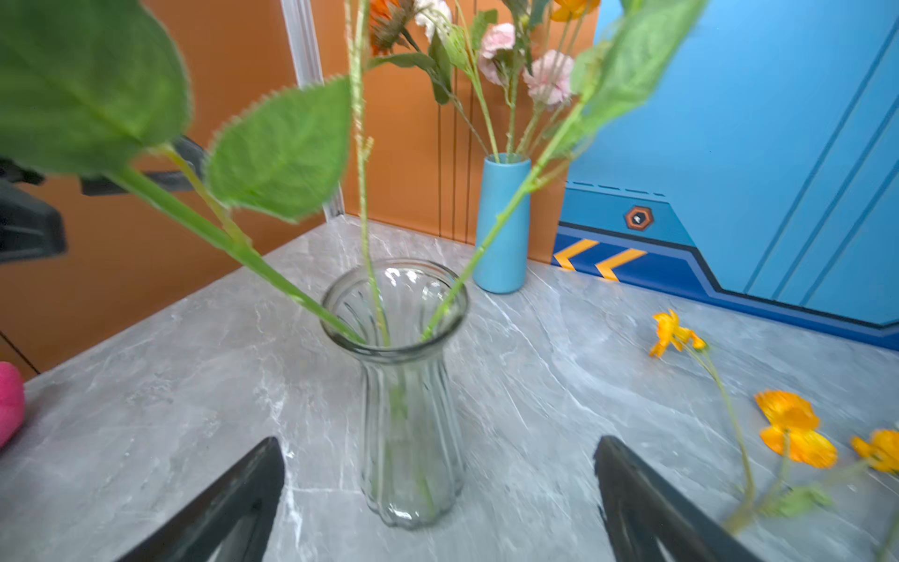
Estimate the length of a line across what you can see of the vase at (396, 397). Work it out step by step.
True span: about 23.5 cm
Edges: (396, 258), (396, 526)
Span in pixels = 526 - 258 = 268 px
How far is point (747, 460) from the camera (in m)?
0.330
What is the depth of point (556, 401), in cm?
39.4
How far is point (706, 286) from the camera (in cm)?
56.7
